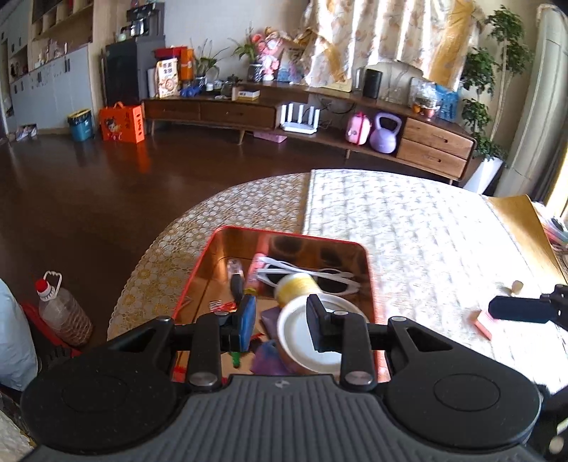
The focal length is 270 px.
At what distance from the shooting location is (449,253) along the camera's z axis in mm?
403

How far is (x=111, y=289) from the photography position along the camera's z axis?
2.856ft

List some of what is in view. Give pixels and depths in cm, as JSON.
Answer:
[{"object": "red metal tin", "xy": [365, 277], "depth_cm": 28.3}]

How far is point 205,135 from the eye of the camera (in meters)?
1.992

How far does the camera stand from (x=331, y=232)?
41.6 cm

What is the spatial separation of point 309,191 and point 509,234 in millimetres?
519

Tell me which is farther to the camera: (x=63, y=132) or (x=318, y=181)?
(x=63, y=132)

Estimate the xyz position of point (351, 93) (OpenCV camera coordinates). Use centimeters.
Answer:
(48.5, -99.1, 160.7)

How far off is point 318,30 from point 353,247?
1.669 meters

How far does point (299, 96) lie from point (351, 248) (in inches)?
65.80

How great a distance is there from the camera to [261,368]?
0.648 feet

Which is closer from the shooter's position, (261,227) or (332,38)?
(261,227)

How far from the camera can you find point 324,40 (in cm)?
136.4

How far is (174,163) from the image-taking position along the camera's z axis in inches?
64.12

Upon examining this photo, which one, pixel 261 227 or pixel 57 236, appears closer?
pixel 261 227

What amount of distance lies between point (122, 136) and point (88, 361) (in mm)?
2381

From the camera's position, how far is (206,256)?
28.9cm

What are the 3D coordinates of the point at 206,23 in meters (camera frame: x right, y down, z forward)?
(-0.600, -1.714, 1.564)
